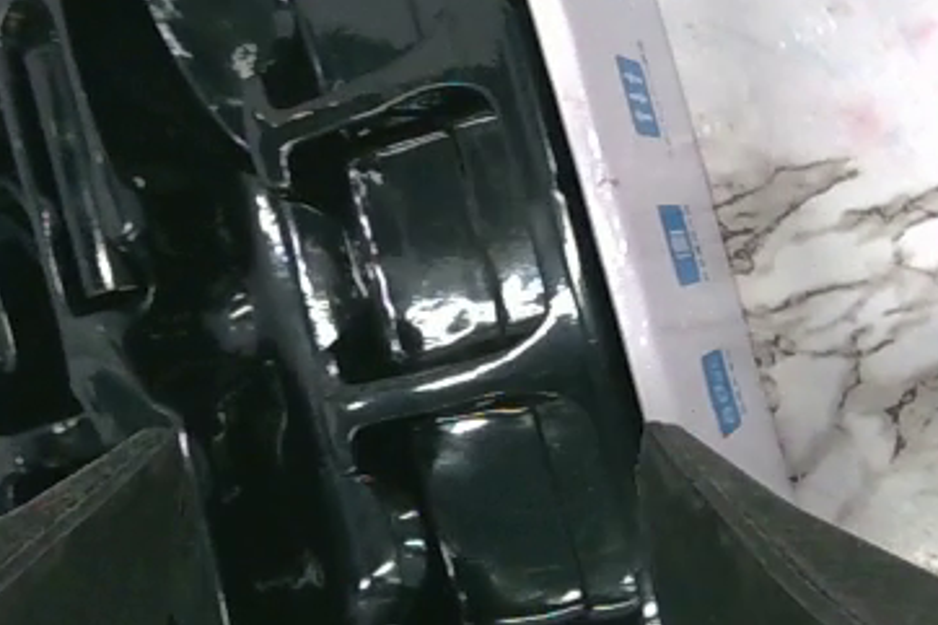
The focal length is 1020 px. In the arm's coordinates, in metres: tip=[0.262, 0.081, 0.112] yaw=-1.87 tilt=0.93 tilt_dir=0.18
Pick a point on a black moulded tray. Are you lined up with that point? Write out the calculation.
Black moulded tray: at (226, 185)
Spot straight below the gripper: (524, 409)
Gap right in the image ≈ -0.069 m
Gap up in the image ≈ 0.041 m
Image right, in the arm's axes = (cos(yaw), sin(yaw)) = (cos(-1.87), sin(-1.87)) = (-0.295, -0.956)
Image up, in the arm's axes = (-sin(yaw), cos(yaw)) = (0.956, -0.295)
Move = gap right × image right + gap up × image up = -0.069 × (-0.295, -0.956) + 0.041 × (0.956, -0.295) = (0.060, 0.054) m
Target = tip + move = (0.262, 0.081) + (0.060, 0.054) = (0.322, 0.135) m
Distance to move = √(0.060² + 0.054²) = 0.081 m
Lined up (within 0.02 m)? 0.081 ≥ 0.02, so no
